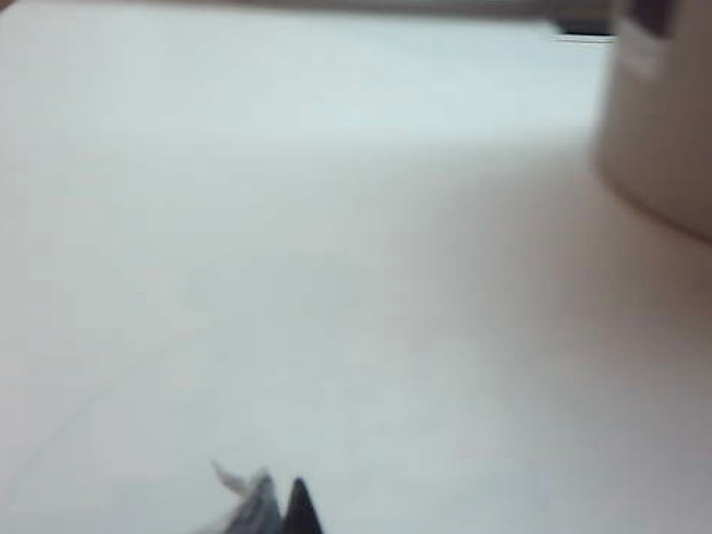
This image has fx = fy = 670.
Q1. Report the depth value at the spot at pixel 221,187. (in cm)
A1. 39.2 centimeters

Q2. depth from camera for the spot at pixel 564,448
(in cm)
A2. 26.0 centimeters

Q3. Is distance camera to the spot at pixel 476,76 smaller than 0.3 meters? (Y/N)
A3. N

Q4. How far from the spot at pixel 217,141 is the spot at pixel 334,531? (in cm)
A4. 27.9 centimeters

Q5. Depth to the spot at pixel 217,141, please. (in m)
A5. 0.434 meters

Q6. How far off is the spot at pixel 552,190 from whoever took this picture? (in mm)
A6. 408 millimeters

